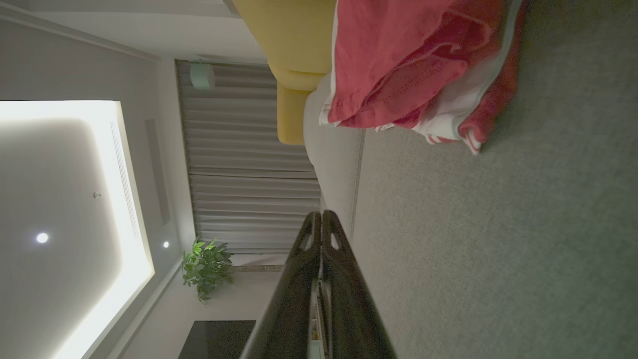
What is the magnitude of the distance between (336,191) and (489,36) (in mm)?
626

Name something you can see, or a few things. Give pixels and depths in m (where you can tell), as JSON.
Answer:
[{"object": "garment", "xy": [413, 65]}, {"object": "potted plant", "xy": [206, 266], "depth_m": 3.270}]

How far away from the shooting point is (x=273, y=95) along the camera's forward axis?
3.42 m

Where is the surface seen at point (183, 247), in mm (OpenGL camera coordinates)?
(-2252, -786, -4032)

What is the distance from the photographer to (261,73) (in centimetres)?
330.6

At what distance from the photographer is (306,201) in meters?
4.00

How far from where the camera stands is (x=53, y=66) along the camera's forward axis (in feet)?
5.55

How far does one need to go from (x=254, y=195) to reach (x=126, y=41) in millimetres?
2325

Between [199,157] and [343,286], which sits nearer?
[343,286]

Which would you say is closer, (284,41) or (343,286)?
(343,286)

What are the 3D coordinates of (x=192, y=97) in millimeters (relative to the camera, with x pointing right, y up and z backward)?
(-1748, 1401, -3338)

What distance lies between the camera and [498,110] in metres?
0.12

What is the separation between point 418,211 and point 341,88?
0.12 m

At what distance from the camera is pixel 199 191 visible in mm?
3784

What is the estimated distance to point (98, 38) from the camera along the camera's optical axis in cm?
205.0

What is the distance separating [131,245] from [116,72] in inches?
71.35

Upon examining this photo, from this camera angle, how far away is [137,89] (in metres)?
2.81

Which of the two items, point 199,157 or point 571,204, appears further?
point 199,157
